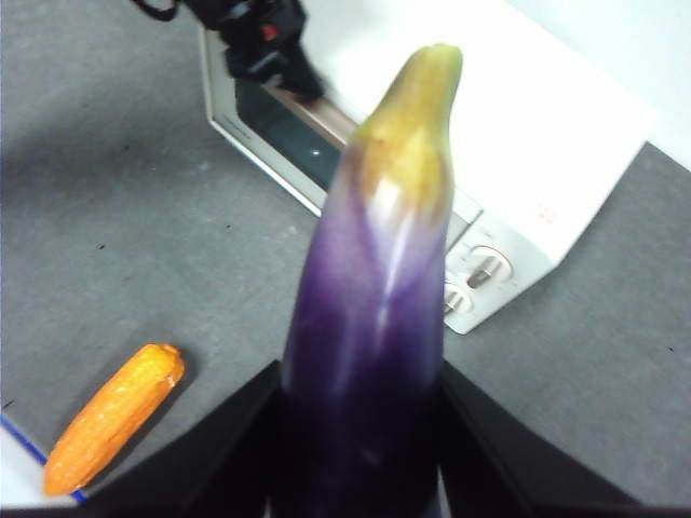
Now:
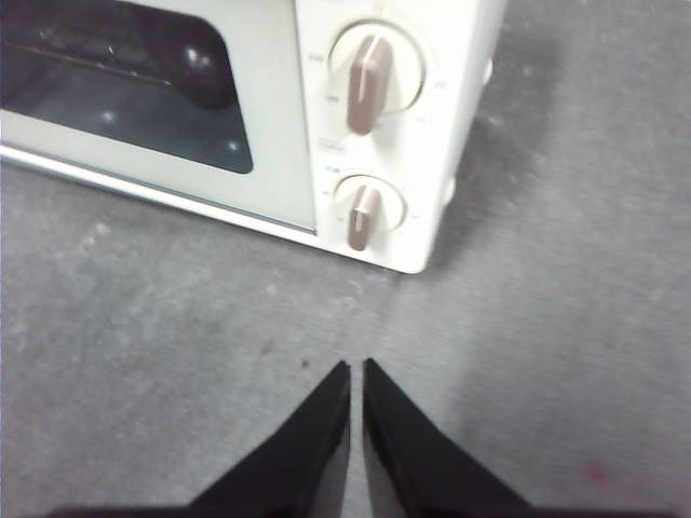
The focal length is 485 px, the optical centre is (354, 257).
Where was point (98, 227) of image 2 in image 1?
[290, 228]
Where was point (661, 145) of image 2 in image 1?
[639, 301]
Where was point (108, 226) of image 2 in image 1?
[296, 229]
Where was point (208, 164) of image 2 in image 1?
hidden
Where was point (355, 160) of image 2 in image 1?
[459, 281]
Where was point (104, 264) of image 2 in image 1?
[290, 254]
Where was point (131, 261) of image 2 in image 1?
[305, 258]
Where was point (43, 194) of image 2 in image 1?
[261, 191]
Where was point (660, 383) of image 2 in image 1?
[562, 441]
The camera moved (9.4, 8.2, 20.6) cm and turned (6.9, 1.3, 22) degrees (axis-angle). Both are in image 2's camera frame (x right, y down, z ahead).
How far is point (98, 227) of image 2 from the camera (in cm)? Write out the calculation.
Same point in image 1: (290, 228)
Lens distortion: small
With the camera's turn undone = (290, 228) rotated by (-6.9, -1.3, -22) degrees = (284, 313)
Shift in x = 284 - 98 = 186 px
Pixels from centre = 284 - 354 = -70 px
Depth = (focal length * move right - pixels from centre * move ahead) / shift = (485 * 9.4 - (-70) * 20.6) / 186 = (4559 - (-1442)) / 186 = 6001 / 186 = 32.3 cm
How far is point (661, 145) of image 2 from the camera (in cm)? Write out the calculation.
Same point in image 1: (639, 301)
Lens distortion: small
With the camera's turn undone = (639, 301) rotated by (-6.9, -1.3, -22) degrees = (633, 250)
Shift in y = 250 - 145 = 105 px
Pixels from centre = 250 - 257 = -7 px
Depth = (focal length * move down - pixels from centre * move ahead) / shift = (485 * 8.2 - (-7) * 20.6) / 105 = (3977 - (-144.2)) / 105 = 4121.2 / 105 = 39.2 cm
